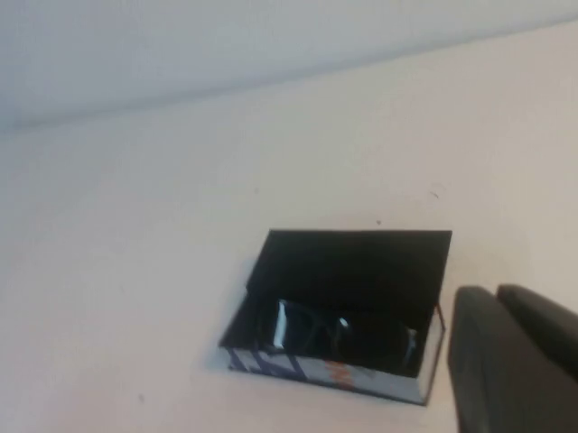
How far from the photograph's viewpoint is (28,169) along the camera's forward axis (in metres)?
0.905

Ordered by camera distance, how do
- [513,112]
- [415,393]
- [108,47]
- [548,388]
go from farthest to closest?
[108,47], [513,112], [415,393], [548,388]

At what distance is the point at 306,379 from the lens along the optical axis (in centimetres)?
42.7

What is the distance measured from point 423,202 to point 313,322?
0.611ft

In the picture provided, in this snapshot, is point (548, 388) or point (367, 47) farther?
point (367, 47)

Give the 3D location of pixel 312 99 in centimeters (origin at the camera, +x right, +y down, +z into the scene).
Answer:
(4.4, -17.0, 75.2)

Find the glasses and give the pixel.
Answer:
[343,336]

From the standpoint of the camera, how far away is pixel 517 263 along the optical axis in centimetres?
44.6

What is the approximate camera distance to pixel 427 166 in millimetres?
569

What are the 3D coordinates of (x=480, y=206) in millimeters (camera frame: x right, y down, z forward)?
(184, -15, 504)

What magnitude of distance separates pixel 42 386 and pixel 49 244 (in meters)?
0.236

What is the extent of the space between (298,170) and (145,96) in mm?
398

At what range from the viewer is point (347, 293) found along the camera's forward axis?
0.429 metres

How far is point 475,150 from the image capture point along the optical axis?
1.842 feet

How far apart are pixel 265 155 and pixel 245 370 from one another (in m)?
0.314

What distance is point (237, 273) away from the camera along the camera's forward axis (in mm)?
550

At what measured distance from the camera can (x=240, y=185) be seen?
66.2cm

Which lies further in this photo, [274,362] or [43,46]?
[43,46]

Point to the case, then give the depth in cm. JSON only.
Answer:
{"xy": [316, 372], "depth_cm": 41.2}
